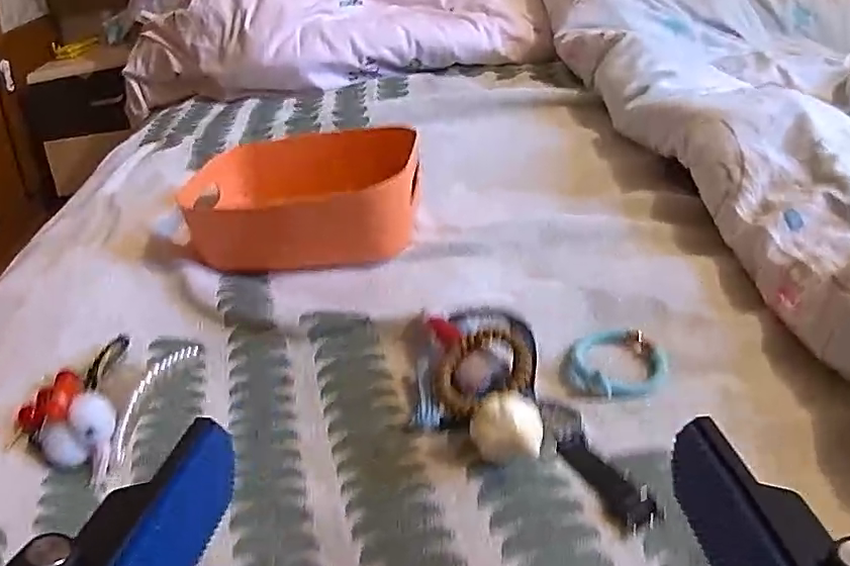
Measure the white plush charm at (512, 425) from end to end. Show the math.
True span: about 3.6 cm
Opposite edges: (470, 434), (542, 419)
Span in pixels = sqrt((542 - 470)^2 + (434 - 419)^2) = 74 px
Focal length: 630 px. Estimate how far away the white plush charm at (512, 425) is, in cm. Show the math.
Depth = focal length * true span / span in pixels = 630 * 3.6 / 74 = 30.6 cm
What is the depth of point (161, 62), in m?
0.939
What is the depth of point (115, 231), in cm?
55.5
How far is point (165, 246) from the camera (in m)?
0.529
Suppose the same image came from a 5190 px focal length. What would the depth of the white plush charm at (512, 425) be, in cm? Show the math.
Depth = focal length * true span / span in pixels = 5190 * 3.6 / 74 = 252.5 cm
